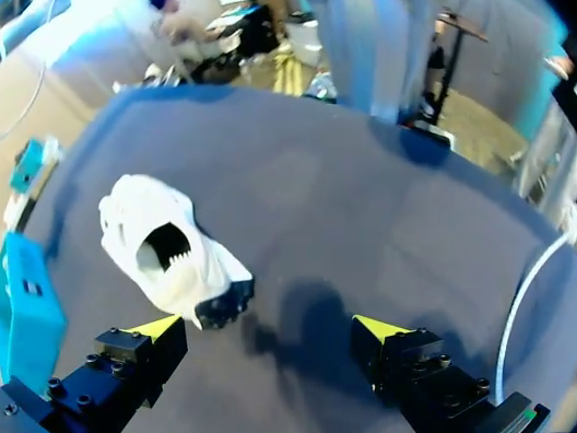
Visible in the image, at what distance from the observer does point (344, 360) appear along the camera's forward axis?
0.212 meters

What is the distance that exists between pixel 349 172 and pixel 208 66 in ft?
7.016

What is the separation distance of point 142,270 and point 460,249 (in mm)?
384

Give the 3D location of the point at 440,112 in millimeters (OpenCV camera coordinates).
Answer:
(815, -560, 937)

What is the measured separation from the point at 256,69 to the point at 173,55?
808 millimetres

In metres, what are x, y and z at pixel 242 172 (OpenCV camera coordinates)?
(-0.069, -0.067, 0.340)

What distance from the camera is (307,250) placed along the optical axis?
0.272m

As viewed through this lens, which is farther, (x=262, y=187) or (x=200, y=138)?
(x=200, y=138)

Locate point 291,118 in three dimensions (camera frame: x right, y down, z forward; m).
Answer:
(0.007, -0.170, 0.376)

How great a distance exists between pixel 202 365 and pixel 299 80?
6.498 ft

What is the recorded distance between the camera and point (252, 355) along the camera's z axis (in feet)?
0.745

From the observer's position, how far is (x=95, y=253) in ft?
1.073

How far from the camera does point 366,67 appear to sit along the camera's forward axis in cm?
52.4

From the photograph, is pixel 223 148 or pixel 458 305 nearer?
pixel 458 305

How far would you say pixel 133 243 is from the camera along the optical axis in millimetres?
206

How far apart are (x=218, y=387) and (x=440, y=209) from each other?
0.367 metres

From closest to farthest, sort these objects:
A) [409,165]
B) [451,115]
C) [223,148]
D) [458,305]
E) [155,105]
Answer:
[458,305] → [409,165] → [223,148] → [155,105] → [451,115]

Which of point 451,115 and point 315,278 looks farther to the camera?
point 451,115

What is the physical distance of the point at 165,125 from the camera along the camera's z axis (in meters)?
0.445

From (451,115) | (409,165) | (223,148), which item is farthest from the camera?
(451,115)

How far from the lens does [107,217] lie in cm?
23.1

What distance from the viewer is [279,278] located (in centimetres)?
26.3

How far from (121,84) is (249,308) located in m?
2.216
